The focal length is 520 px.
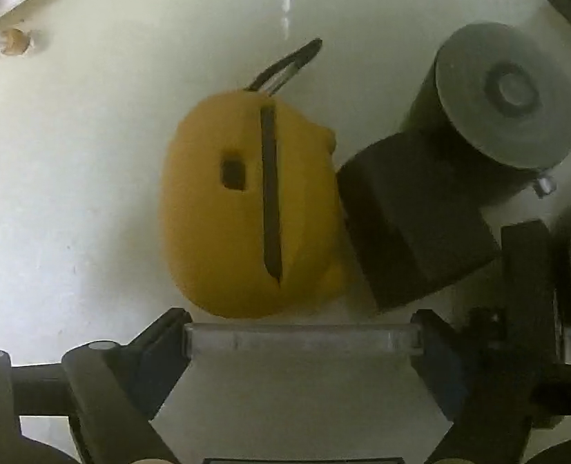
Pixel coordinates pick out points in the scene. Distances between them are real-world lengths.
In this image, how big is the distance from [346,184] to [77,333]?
10.6 centimetres

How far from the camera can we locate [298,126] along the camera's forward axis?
15.7 centimetres

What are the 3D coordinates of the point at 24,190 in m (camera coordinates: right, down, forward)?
(-0.101, -0.015, 0.180)

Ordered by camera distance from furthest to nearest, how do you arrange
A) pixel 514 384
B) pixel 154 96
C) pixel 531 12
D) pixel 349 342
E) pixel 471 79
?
pixel 531 12 → pixel 154 96 → pixel 471 79 → pixel 349 342 → pixel 514 384

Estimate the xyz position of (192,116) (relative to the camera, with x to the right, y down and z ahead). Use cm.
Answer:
(-2.8, -3.4, 15.0)

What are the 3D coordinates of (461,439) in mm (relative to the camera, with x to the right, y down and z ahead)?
(26, 31, 69)

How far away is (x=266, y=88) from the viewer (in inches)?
7.84

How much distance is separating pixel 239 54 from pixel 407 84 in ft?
0.234

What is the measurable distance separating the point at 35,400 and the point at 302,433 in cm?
9.9

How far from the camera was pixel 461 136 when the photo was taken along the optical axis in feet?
0.506

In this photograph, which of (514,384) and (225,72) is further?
(225,72)

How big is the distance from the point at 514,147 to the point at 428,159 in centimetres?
3.1

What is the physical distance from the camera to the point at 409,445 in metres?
0.165

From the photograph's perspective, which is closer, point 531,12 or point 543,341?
point 543,341

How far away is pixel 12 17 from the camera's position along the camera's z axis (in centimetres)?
20.0

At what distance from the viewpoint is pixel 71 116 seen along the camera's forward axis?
190 millimetres

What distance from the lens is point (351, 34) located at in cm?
20.9

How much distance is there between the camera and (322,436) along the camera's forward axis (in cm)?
16.5

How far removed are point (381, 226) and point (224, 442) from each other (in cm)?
8.8

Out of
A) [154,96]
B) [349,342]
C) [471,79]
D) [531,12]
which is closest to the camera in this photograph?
[349,342]

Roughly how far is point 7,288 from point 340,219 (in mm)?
123

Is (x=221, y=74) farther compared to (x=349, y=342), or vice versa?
(x=221, y=74)

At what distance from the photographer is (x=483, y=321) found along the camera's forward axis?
161 mm
